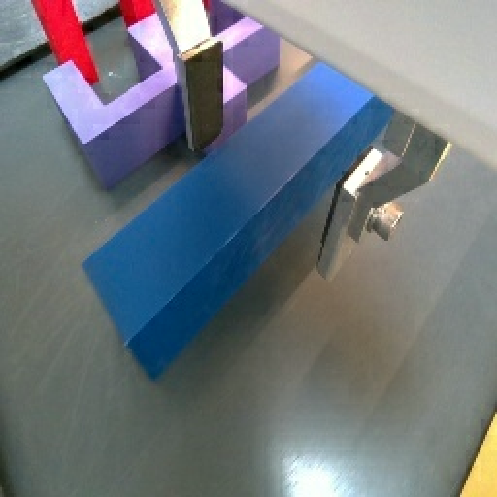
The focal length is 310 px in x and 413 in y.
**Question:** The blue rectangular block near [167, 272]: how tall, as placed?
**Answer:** The blue rectangular block near [167, 272] rises 3.7cm from the table.

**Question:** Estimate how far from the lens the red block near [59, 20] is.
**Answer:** The estimated depth of the red block near [59, 20] from the camera is 20.7cm.

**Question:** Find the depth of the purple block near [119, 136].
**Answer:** In camera coordinates, the purple block near [119, 136] has a depth of 18.2cm.

